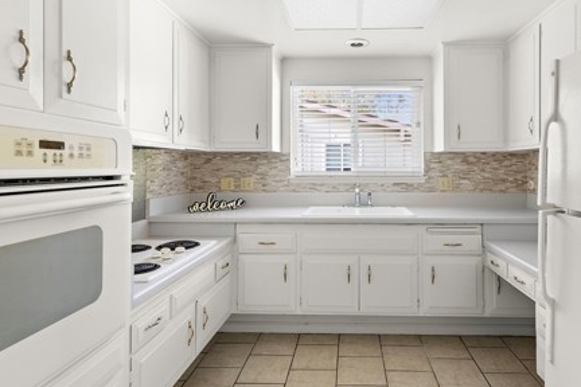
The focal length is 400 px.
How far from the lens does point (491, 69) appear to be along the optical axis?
2.89 meters

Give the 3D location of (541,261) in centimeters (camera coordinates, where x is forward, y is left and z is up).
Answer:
(116, -77, -21)

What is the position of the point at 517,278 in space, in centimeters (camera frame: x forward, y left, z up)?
(222, -133, -50)

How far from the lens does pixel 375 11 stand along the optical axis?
232 cm

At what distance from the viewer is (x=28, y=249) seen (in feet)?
3.24

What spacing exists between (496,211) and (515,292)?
65 centimetres

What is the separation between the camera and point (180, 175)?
137 inches

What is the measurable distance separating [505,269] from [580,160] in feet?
5.44

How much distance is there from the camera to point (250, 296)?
3005mm

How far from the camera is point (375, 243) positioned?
287 cm

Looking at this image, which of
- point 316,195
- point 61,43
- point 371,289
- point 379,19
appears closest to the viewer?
point 61,43

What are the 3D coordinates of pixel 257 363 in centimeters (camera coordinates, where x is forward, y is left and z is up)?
(266, 19, -107)

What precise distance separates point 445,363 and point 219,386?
138 centimetres

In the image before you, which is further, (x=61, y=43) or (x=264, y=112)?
(x=264, y=112)

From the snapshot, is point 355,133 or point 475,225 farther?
point 355,133

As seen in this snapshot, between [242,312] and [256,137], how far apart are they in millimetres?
1317

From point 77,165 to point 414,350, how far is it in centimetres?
242

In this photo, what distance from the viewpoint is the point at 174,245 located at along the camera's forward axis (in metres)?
2.57

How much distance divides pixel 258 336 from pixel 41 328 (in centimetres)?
221

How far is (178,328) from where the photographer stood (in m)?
2.12

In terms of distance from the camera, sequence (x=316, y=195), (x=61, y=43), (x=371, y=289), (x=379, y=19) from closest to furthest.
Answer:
1. (x=61, y=43)
2. (x=379, y=19)
3. (x=371, y=289)
4. (x=316, y=195)

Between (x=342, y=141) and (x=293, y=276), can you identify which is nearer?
(x=293, y=276)

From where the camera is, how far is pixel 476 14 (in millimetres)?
2319
